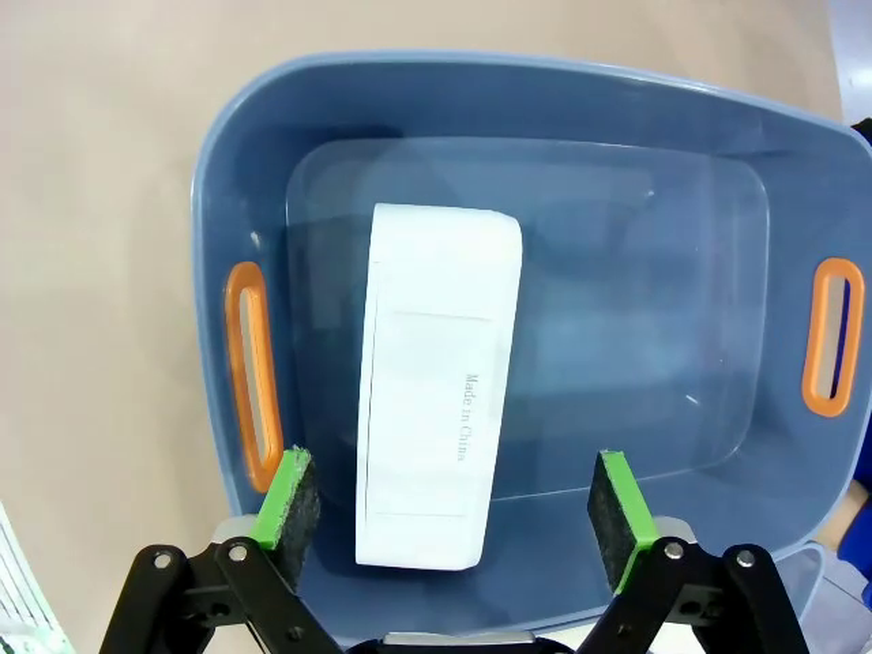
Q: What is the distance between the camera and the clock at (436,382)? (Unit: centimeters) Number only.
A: 15.4
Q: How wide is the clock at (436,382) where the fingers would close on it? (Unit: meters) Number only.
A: 0.047
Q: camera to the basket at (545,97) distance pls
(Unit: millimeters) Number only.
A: 155
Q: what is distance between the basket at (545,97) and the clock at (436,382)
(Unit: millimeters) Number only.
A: 104
